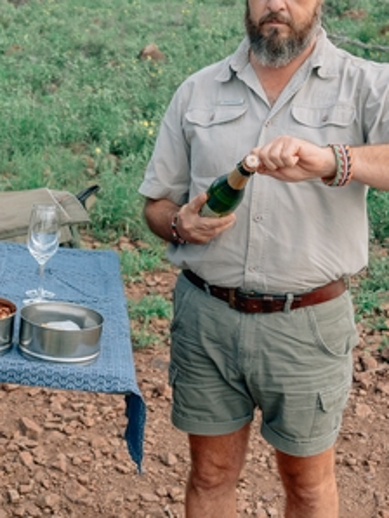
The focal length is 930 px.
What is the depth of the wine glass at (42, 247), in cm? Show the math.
Edges: (47, 204), (36, 301)
Physical size ≈ 27.9 cm
Size in the image = √((47 - 36)² + (301 - 204)²) = 98 px
Depth = focal length × physical size / size in the image = 930 × 27.9 / 98 = 264.8 cm
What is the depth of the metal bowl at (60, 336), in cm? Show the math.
Edges: (18, 332), (102, 332)
Physical size ≈ 19.8 cm
Size in the image = 102 - 18 = 84 px
Depth = focal length × physical size / size in the image = 930 × 19.8 / 84 = 219.2 cm
